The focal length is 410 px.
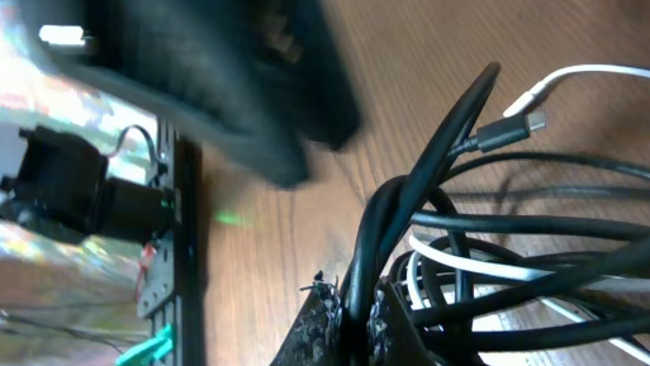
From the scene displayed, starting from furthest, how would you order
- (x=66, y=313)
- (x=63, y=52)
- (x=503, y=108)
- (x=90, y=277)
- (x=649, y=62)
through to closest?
(x=90, y=277), (x=66, y=313), (x=503, y=108), (x=649, y=62), (x=63, y=52)

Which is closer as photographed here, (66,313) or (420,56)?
(420,56)

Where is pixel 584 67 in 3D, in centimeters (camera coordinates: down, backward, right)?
(-5.8, -19.8, 13.1)

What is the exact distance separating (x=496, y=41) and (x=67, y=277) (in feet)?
5.332

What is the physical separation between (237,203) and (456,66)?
23.9cm

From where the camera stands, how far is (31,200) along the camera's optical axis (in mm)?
336

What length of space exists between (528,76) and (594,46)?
0.033 metres

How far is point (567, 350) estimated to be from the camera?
0.558ft

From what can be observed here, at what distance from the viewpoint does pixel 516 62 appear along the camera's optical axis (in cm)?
22.7

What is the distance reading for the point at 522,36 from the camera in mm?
229

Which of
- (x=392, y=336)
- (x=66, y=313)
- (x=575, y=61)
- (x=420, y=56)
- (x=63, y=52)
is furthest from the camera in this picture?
(x=66, y=313)

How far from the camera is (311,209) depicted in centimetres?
31.9

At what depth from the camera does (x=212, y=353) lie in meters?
0.354

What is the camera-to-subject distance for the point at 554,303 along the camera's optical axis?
181 mm

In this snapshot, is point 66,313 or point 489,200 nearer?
point 489,200

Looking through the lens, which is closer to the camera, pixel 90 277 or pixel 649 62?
pixel 649 62

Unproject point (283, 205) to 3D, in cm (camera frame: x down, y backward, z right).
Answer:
(1.9, -34.4, -3.4)

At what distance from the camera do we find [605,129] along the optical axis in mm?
184

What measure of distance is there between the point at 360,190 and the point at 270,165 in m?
0.201

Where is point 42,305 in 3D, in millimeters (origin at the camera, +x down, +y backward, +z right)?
(391, -1352, -899)

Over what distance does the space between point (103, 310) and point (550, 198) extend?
1.600m

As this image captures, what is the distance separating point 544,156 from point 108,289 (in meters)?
1.644

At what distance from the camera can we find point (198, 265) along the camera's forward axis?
41.4 cm
